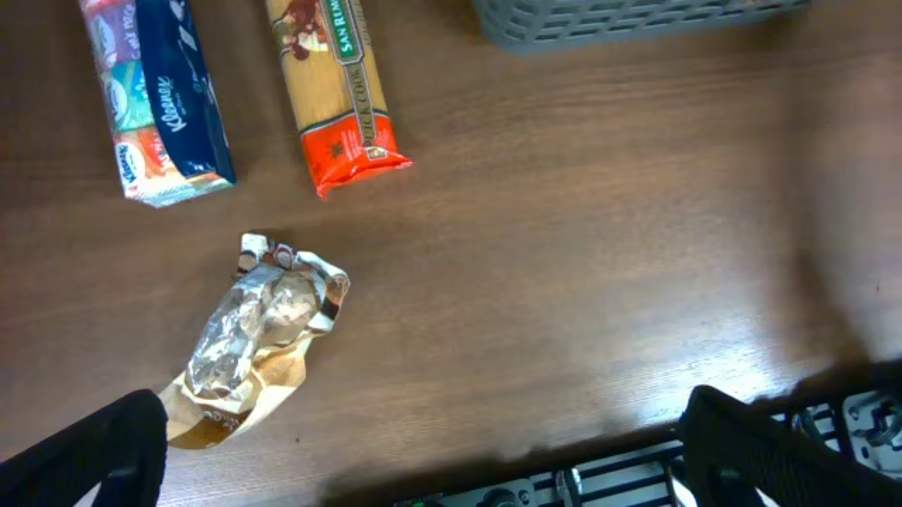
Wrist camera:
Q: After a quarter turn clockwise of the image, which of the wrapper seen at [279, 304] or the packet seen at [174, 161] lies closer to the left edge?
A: The wrapper
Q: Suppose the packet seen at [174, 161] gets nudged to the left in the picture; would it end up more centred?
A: No
